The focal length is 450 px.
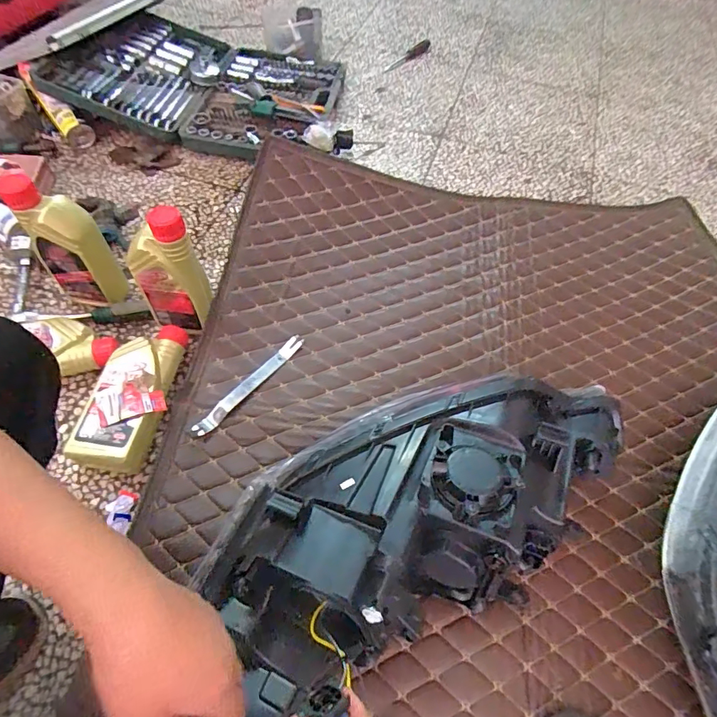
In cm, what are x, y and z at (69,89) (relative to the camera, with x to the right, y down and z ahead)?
(-62.8, -58.4, 97.9)

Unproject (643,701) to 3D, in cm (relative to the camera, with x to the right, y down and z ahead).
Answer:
(35.3, 42.4, 55.7)

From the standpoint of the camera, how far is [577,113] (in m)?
1.287

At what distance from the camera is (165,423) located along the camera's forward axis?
0.715 meters

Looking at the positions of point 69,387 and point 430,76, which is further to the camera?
point 430,76

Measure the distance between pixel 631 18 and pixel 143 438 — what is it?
7.197 ft

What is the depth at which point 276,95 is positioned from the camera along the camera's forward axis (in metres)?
1.134

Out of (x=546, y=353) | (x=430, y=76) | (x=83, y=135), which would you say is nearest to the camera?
(x=546, y=353)

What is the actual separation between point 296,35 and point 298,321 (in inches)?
38.41

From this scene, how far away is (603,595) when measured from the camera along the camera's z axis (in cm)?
61.6

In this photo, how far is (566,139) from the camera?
1.218 m

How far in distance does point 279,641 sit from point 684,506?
1.766ft

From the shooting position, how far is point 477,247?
37.96 inches

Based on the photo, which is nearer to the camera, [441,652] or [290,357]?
[441,652]

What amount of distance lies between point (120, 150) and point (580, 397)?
1.090 metres

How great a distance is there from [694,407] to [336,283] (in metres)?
0.671

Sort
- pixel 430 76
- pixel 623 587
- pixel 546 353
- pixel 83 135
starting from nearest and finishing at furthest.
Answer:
pixel 623 587 < pixel 546 353 < pixel 83 135 < pixel 430 76

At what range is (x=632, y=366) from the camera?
2.686 feet

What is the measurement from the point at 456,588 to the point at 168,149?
3.547 ft

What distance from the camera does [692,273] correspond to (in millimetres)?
926

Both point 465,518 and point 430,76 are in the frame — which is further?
point 430,76

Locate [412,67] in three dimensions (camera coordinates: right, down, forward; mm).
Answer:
(164, -889, 1377)

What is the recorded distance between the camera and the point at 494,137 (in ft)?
3.943
